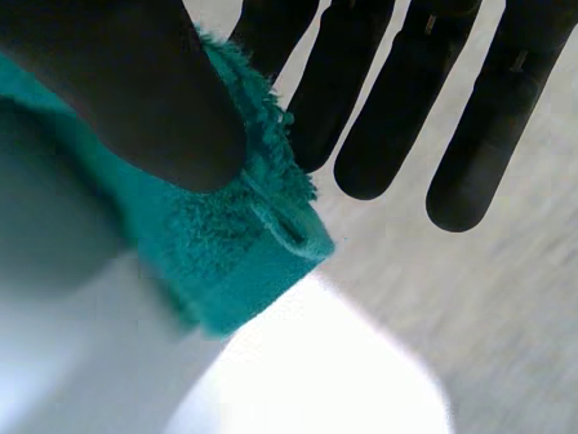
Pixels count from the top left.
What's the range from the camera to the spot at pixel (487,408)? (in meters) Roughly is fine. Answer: 0.65 m.
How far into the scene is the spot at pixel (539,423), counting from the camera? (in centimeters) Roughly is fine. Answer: 65 cm.
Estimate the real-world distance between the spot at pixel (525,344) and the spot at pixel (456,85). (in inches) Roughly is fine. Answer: 13 in.
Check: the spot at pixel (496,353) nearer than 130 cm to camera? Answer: Yes.
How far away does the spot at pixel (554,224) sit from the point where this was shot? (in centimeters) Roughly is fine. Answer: 57 cm.
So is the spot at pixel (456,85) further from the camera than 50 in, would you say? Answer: No.
